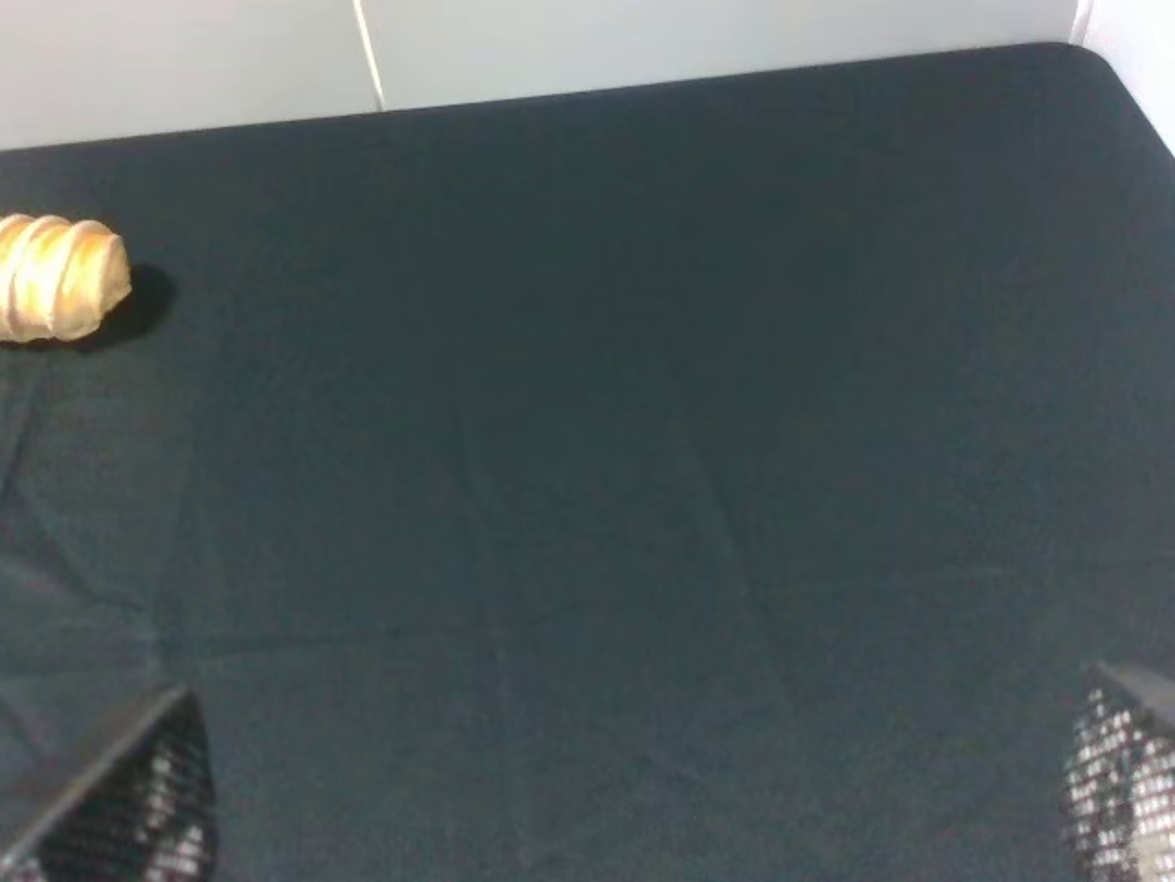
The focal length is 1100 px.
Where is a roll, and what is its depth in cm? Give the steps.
Position in the image: (59, 276)
Opposite edges: (66, 219), (66, 340)
Size in pixels = 340 − 219 = 121 px
Physical size ≈ 5.7 cm
Depth = focal length × physical size ÷ size in pixels = 1100 × 5.7 ÷ 121 = 51.8 cm
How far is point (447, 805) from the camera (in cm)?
36.0
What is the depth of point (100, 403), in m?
0.503
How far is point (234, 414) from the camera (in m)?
0.493
